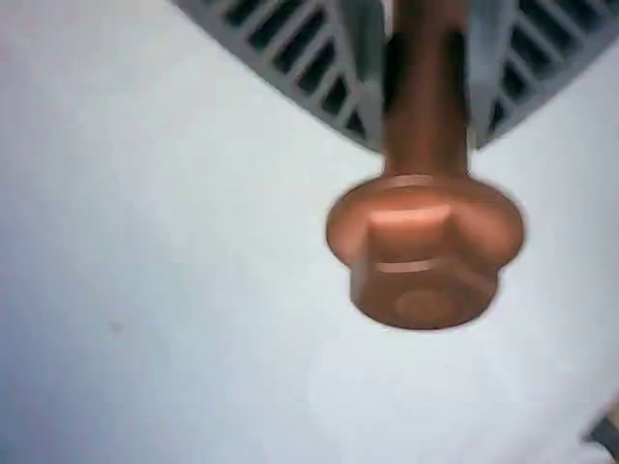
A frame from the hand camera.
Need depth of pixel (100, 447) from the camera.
31.8 cm

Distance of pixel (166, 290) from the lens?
29.4 cm

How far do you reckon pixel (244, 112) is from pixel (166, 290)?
12.8 cm

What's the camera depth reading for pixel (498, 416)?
27.3 cm

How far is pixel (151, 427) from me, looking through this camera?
31.0 cm

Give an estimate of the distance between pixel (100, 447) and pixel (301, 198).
23.2 cm

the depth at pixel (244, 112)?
27.2 cm

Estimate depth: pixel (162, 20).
27.3 cm

